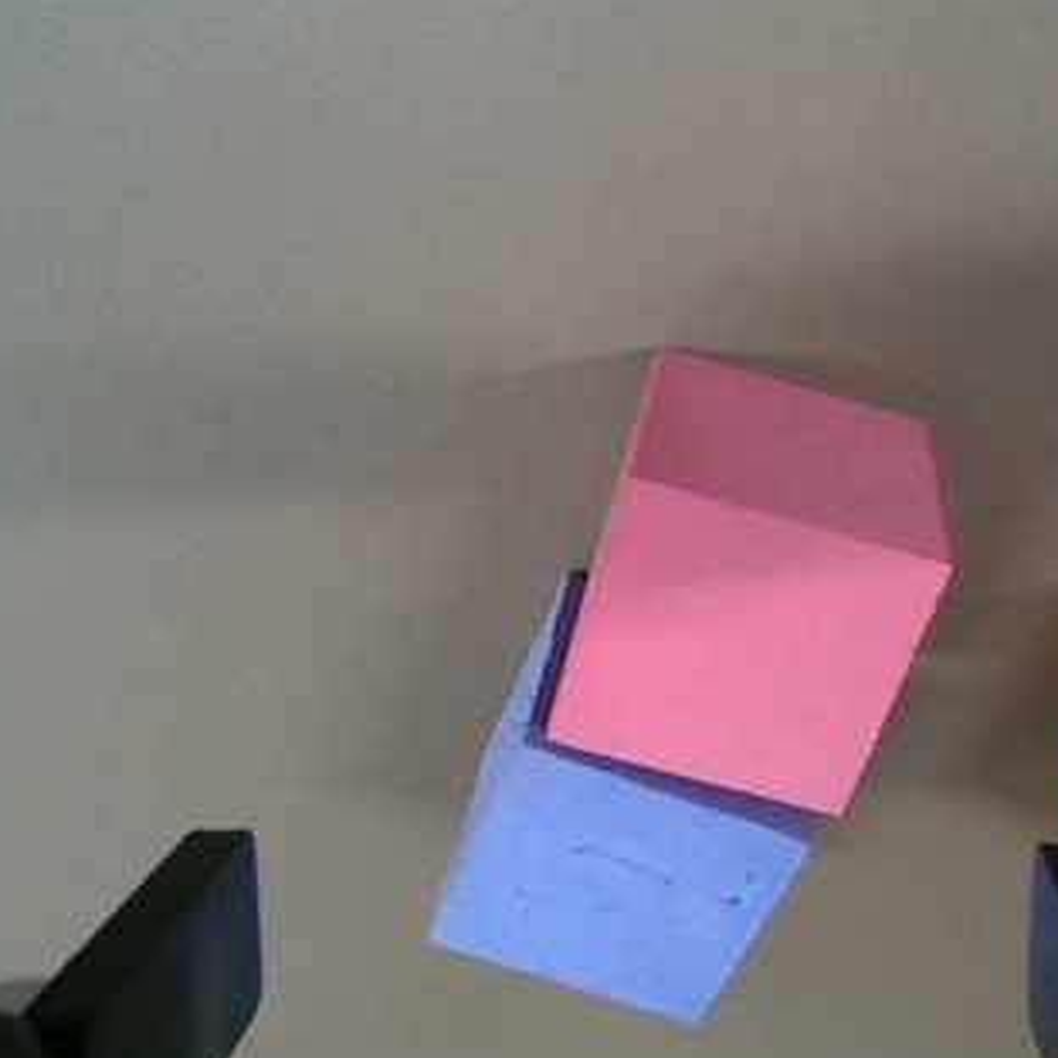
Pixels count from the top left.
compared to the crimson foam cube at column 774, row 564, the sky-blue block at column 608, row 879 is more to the left in this shot.
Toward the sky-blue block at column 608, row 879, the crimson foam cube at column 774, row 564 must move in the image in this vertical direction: down.
